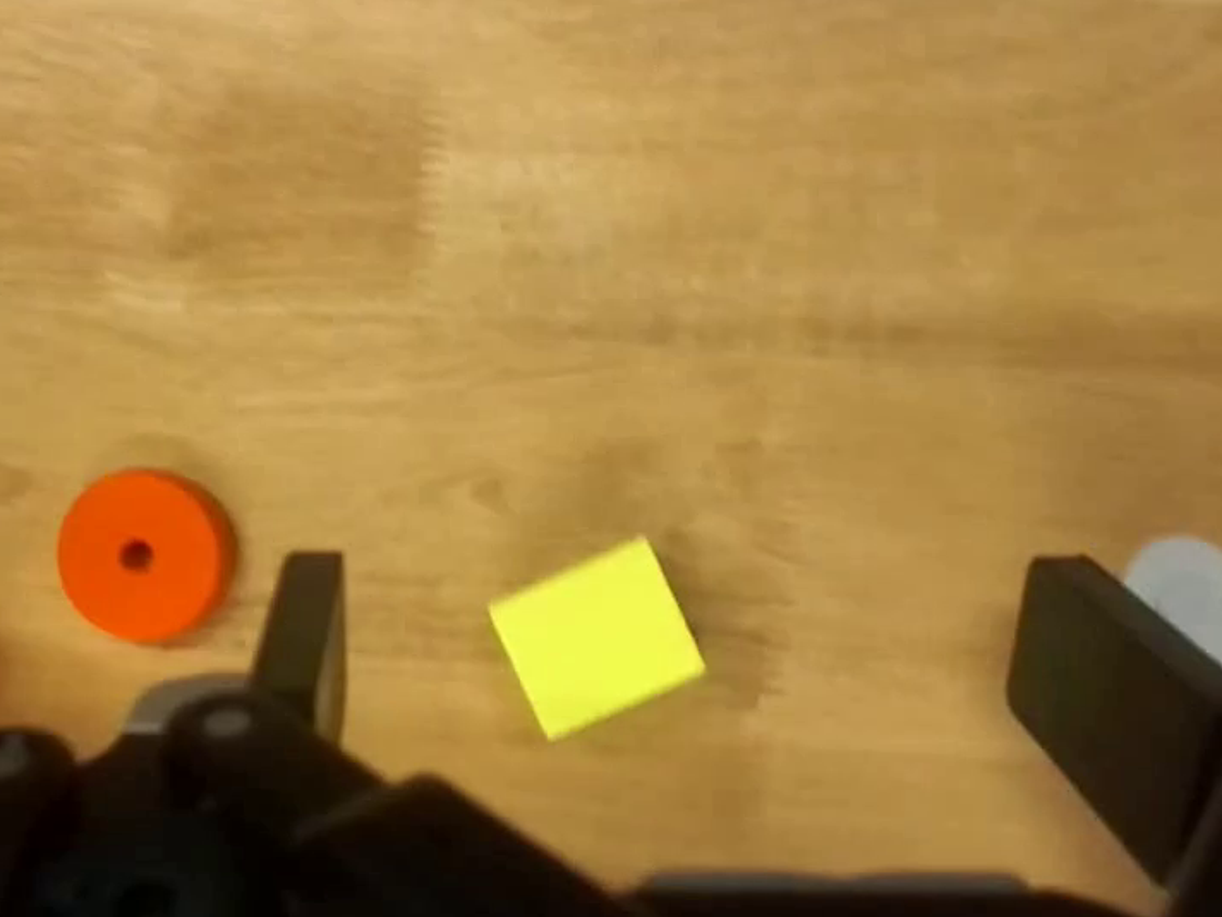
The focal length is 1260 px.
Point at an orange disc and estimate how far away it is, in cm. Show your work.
Position in the image: (143, 538)
Edges: (57, 557), (232, 557)
Span in pixels = 232 - 57 = 175 px
True span ≈ 3.8 cm
Depth = focal length · true span / span in pixels = 1260 · 3.8 / 175 = 27.4 cm
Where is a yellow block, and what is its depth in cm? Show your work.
Position in the image: (594, 632)
Edges: (518, 675), (677, 602)
Span in pixels = √((677 - 518)² + (675 - 602)²) = 175 px
True span ≈ 3.4 cm
Depth = focal length · true span / span in pixels = 1260 · 3.4 / 175 = 24.5 cm
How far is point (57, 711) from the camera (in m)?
0.283
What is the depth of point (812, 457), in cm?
26.7
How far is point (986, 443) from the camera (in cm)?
26.4
